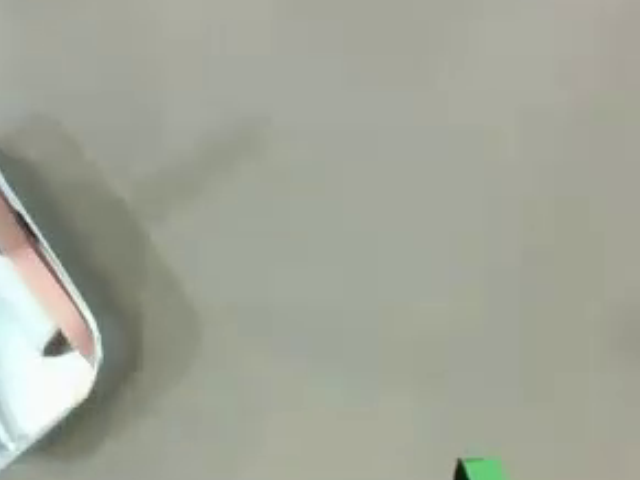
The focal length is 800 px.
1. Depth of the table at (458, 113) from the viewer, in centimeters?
~38.8 centimeters.
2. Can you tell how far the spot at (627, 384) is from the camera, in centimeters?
~35.3 centimeters.
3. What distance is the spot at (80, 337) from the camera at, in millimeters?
~365 millimeters.
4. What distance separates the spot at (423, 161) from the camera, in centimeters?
~39.0 centimeters.
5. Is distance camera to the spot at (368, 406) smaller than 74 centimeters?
Yes.
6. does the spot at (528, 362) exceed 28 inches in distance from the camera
No.
